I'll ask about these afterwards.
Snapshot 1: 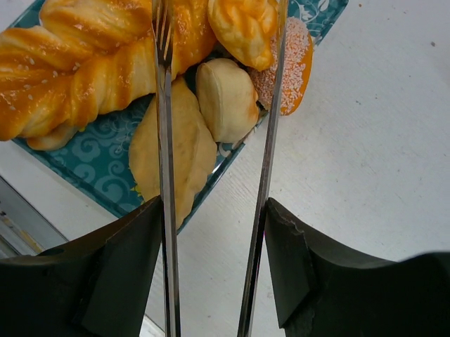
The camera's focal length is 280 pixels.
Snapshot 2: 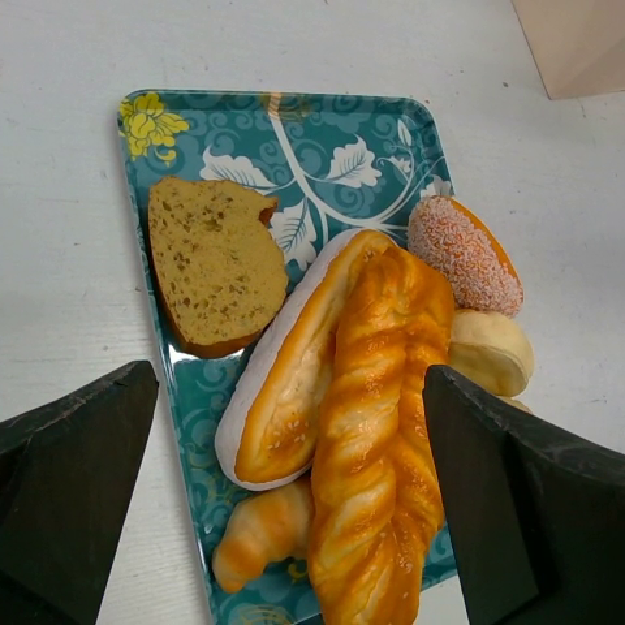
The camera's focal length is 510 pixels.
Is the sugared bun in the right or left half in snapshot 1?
Right

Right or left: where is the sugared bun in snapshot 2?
Right

